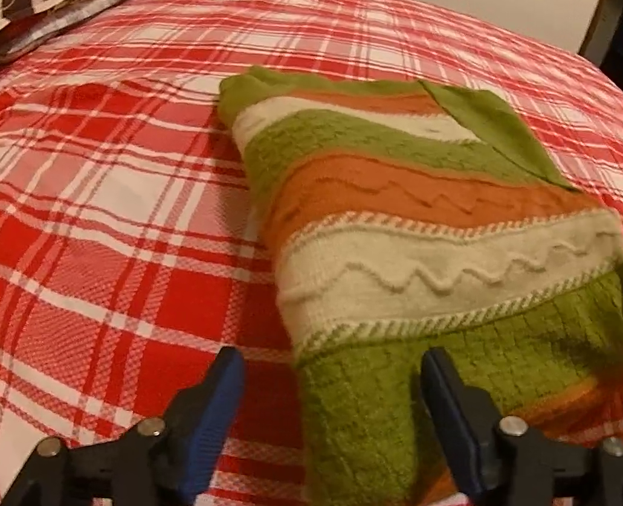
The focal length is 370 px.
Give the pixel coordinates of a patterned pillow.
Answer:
(21, 5)

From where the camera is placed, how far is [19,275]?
15.1 centimetres

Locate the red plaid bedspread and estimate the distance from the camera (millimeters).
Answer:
(39,223), 175 millimeters

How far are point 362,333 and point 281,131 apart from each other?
0.113m

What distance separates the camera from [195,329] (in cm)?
15.1

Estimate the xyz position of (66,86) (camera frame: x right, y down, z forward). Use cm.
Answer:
(-23.4, -15.7, 26.8)

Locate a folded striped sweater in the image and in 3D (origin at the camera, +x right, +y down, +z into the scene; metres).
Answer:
[432, 235], at (0.047, -0.007, 0.140)

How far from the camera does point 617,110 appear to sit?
2.009 ft

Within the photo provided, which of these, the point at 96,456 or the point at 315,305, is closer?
the point at 96,456

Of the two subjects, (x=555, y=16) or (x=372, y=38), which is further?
(x=555, y=16)

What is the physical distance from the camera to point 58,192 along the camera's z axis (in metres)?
0.193

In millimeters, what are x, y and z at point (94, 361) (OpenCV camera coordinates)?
(-93, 46, 134)

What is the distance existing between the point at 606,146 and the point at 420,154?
449 mm

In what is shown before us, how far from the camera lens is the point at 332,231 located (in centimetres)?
13.1

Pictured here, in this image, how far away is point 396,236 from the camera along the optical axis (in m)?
0.135

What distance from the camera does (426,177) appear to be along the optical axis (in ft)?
0.535

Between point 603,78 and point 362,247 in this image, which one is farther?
point 603,78

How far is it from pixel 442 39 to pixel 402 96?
0.478 meters

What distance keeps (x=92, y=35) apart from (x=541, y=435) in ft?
2.152

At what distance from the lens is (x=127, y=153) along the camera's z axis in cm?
22.6
